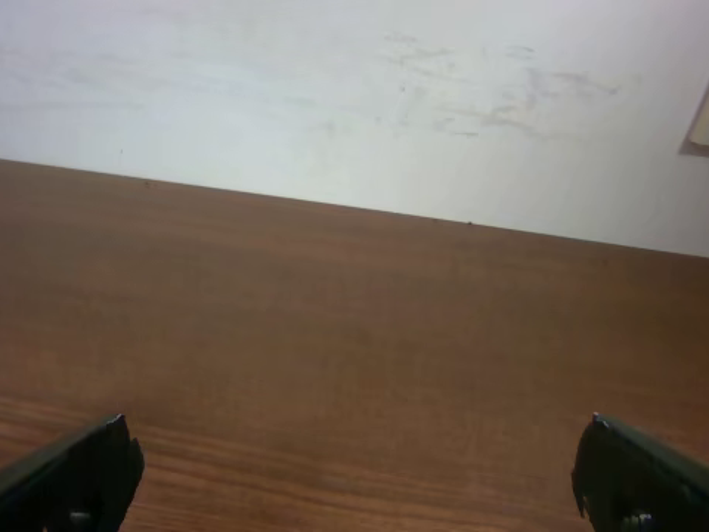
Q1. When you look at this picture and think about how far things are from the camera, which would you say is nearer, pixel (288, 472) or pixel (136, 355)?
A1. pixel (288, 472)

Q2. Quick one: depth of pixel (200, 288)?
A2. 427 mm

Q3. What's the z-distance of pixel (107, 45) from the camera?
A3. 553 mm

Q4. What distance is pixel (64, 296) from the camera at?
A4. 397 mm

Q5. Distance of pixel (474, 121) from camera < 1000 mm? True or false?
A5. true

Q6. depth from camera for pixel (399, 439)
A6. 307 mm

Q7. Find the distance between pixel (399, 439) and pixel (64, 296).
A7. 298 mm

